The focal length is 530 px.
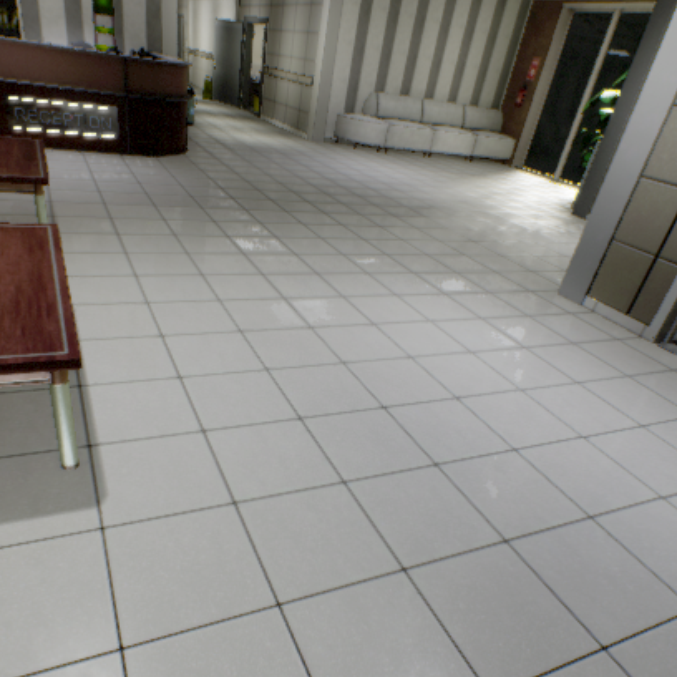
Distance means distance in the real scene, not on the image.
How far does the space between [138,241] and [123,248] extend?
0.23 m

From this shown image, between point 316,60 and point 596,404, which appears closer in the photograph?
point 596,404

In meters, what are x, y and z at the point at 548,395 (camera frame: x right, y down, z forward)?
(1.30, 0.38, 3.36)

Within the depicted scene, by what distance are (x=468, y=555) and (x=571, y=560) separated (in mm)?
437

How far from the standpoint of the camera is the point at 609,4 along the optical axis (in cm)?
1184

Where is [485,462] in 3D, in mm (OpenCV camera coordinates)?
(720, 622, 2602)

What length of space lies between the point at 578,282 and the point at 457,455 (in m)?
3.13

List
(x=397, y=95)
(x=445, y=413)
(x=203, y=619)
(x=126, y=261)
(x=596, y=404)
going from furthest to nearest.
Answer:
(x=397, y=95) → (x=126, y=261) → (x=596, y=404) → (x=445, y=413) → (x=203, y=619)

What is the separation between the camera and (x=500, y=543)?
210 centimetres

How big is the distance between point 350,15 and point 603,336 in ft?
32.6

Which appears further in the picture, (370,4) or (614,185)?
(370,4)

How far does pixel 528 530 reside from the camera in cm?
221

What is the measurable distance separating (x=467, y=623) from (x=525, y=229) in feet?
22.2

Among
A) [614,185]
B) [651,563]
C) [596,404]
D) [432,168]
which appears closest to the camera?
[651,563]

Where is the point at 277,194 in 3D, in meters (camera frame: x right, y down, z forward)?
(-0.81, -1.80, 7.20)

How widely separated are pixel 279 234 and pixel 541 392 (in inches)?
126

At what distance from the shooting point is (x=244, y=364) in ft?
10.1

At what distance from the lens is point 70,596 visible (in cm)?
154

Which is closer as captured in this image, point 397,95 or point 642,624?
point 642,624

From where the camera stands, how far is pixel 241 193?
6.96m

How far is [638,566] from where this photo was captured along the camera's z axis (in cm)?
212

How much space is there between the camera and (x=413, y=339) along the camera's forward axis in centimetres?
379

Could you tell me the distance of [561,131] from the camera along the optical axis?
1307cm
